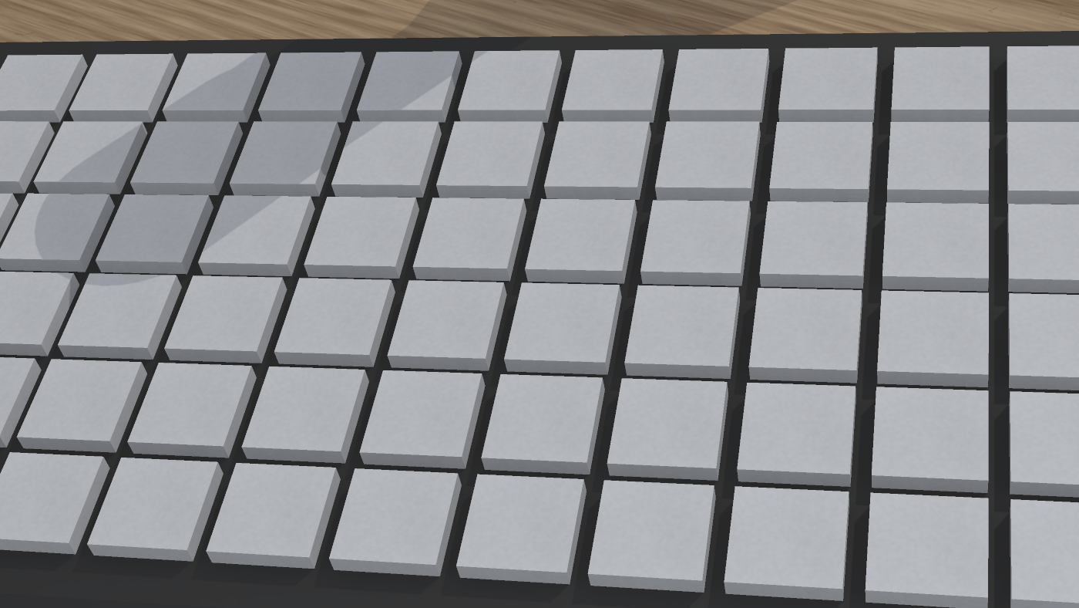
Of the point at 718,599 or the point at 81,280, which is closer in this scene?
the point at 718,599

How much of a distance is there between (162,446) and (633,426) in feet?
0.242

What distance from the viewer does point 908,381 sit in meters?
0.261

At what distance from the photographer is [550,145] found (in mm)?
308

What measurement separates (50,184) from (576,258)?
101 mm

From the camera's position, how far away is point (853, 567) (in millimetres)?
242

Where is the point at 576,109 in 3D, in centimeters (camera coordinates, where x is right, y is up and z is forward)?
(0.7, 3.4, 30.9)

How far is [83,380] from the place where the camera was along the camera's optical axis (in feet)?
0.931

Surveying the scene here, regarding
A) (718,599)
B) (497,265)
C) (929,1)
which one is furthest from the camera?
(929,1)

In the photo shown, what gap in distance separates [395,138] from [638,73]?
4.5 cm

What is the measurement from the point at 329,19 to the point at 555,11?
48mm

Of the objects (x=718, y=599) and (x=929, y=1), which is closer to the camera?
(x=718, y=599)

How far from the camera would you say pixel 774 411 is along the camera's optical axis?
0.847 ft

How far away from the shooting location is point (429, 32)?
0.357m

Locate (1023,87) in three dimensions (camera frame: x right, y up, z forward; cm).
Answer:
(8.1, 3.6, 29.5)

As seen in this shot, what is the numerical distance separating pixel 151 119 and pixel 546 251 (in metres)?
0.089

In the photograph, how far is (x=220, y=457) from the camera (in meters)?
0.272

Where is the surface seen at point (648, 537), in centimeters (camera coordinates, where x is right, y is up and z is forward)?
(1.5, -3.3, 24.7)

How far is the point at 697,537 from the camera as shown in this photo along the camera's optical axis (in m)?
0.245

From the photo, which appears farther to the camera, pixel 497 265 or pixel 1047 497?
pixel 497 265

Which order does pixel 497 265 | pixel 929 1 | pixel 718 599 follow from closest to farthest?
1. pixel 718 599
2. pixel 497 265
3. pixel 929 1

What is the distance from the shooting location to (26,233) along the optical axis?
309mm

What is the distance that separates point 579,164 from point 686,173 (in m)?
0.019
